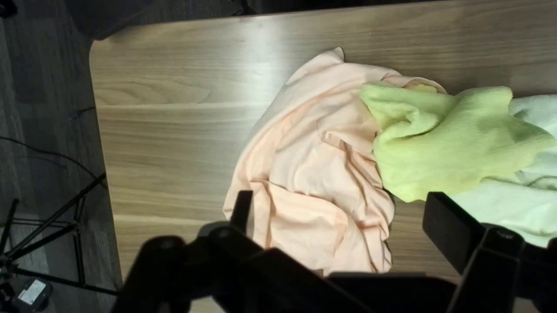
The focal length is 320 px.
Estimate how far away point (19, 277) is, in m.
1.551
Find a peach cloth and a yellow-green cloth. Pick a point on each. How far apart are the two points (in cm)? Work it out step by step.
Peach cloth: at (323, 207), depth ≈ 37.9 cm
Yellow-green cloth: at (451, 141), depth ≈ 30.5 cm
Offset in the image plane ≈ 13.4 cm
Depth offset = 37.9 - 30.5 = 7.4 cm
Straight-line distance = √(offset in the image plane² + depth offset²) = √(13.4² + 7.4²) = 15.3 cm
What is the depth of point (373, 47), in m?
0.379
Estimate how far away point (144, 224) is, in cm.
49.9
